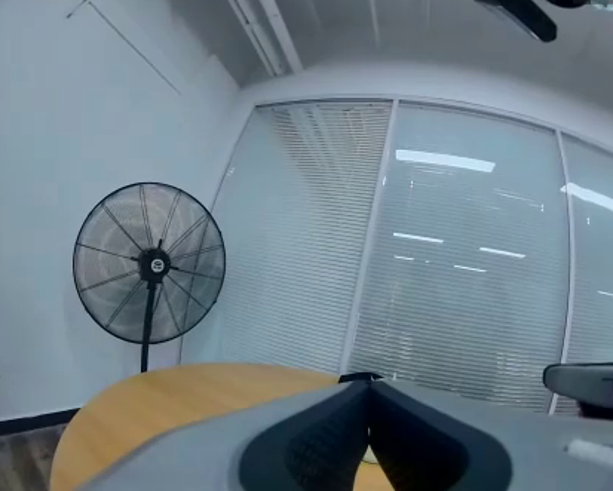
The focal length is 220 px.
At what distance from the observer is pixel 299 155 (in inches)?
56.66

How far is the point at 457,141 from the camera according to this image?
3.528 ft

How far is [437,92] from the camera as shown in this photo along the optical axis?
1.22 meters

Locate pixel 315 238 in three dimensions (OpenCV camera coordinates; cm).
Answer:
(4.6, -4.1, 122.4)

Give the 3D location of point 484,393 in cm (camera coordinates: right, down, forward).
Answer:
(79.1, 69.1, 67.8)

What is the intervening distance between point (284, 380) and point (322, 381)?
0.526 feet

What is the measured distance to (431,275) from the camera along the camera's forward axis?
94.2 centimetres

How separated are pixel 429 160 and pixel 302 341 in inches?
47.75

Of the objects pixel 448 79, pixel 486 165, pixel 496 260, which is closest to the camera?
pixel 496 260

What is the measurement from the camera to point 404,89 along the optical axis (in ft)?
4.29

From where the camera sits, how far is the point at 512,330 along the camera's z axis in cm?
70.9

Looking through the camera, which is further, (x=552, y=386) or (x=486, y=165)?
(x=486, y=165)

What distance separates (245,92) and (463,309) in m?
2.34

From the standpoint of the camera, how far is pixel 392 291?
0.99 metres

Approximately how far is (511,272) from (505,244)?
150 mm

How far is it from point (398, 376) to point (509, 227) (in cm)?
95.4

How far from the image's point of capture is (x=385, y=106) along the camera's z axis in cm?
132.9

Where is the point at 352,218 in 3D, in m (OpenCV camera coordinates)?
(0.239, -0.146, 1.174)

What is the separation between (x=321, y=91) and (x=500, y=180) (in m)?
1.39

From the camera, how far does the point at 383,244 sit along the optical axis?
1074mm

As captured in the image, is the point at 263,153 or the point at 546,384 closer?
the point at 546,384

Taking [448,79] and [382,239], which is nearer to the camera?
[382,239]

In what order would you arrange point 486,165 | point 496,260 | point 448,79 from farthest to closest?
point 448,79 > point 486,165 > point 496,260
